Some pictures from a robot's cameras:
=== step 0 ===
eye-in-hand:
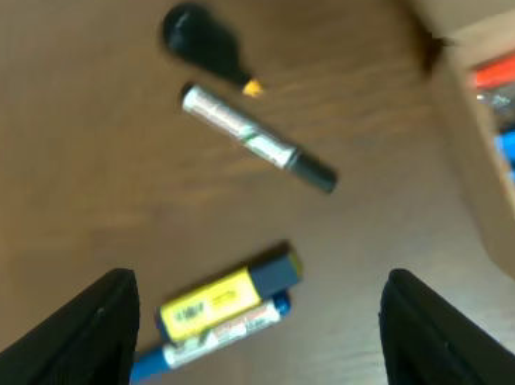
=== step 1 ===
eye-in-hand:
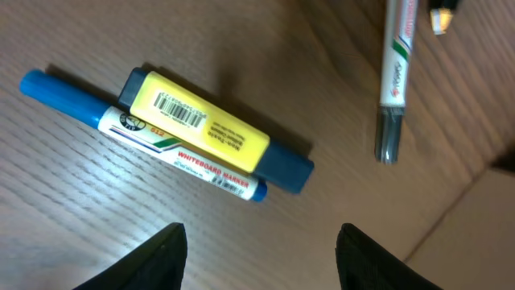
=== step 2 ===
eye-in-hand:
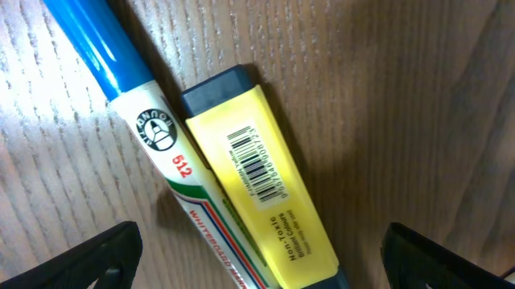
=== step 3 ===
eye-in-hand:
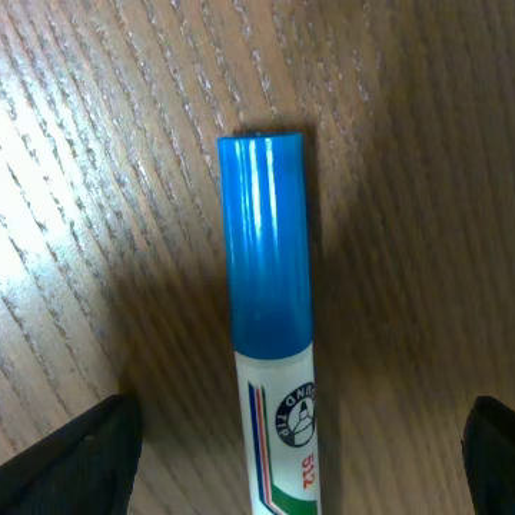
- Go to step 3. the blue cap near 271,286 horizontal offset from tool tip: 0.4 cm left.
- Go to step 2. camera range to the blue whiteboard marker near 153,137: 8.1 cm.
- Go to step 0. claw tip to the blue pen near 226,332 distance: 25.7 cm.
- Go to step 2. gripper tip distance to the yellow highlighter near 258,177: 2.5 cm.
